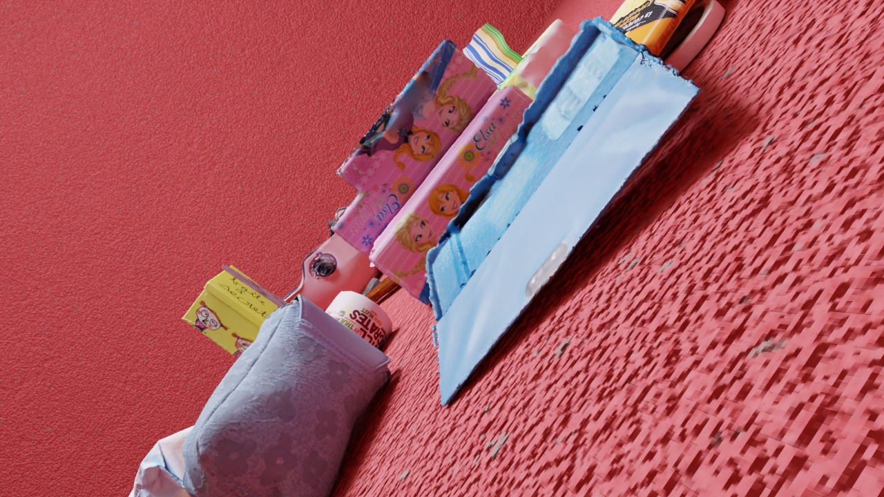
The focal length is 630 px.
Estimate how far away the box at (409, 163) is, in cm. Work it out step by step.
Endpoints: (470, 59), (332, 242)
Actual size ≈ 22.9 cm
Size in the image = sqrt((470 - 332)^2 + (242 - 59)^2) = 229 px
Distance from the camera = focal length * actual size / size in the image = 630 * 22.9 / 229 = 63.0 cm
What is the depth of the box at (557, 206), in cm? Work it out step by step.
Endpoints: (695, 85), (441, 403)
Actual size ≈ 26.4 cm
Size in the image = sqrt((695 - 441)^2 + (403 - 85)^2) = 407 px
Distance from the camera = focal length * actual size / size in the image = 630 * 26.4 / 407 = 40.9 cm
